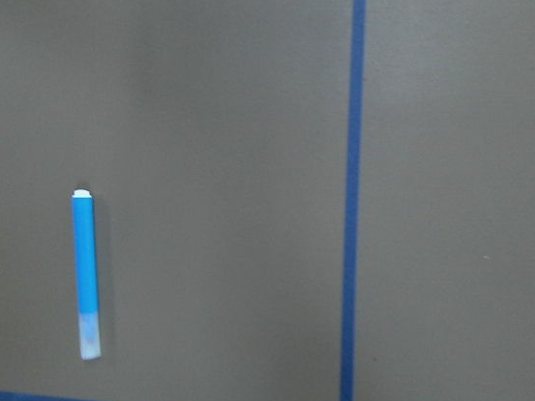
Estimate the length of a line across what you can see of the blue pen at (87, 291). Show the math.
Physical size ≈ 13.9 cm
Edge pixels: (82, 189), (91, 358)
Size in pixels = √((91 - 82)² + (358 - 189)²) = 169 px
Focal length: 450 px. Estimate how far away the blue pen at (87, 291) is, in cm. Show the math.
Distance = focal length × physical size / size in pixels = 450 × 13.9 / 169 = 37.0 cm
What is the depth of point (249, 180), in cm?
35.9
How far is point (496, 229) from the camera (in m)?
0.338
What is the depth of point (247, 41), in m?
0.360
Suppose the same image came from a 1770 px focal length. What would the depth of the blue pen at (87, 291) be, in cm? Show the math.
Distance = focal length × physical size / size in pixels = 1770 × 13.9 / 169 = 145.6 cm
